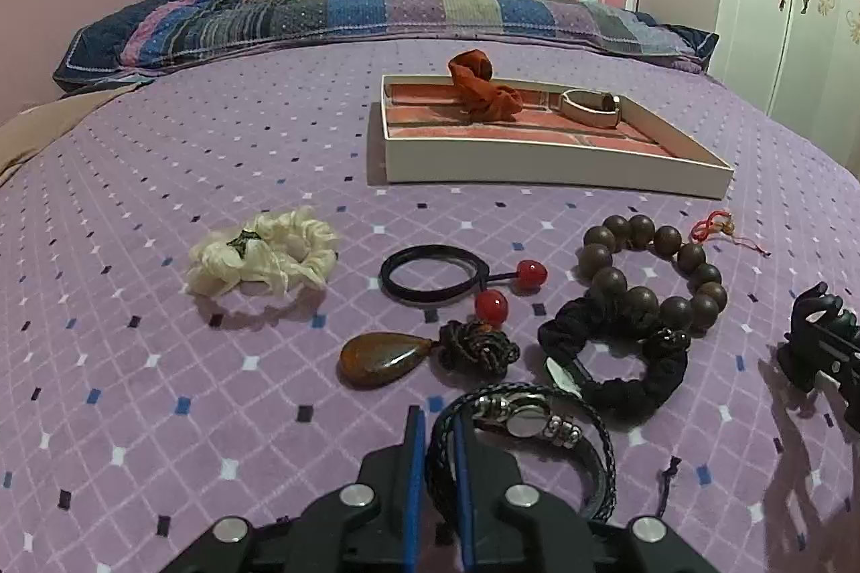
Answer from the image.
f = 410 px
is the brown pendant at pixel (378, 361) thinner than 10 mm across No.
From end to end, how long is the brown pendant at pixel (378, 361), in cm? 3.6 cm.
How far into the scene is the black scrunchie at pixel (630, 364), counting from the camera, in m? 0.172 m.
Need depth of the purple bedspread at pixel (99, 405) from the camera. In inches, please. 5.4 in.
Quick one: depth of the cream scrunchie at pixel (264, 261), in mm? 164 mm.
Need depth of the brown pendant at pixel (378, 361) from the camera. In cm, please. 16.4 cm.
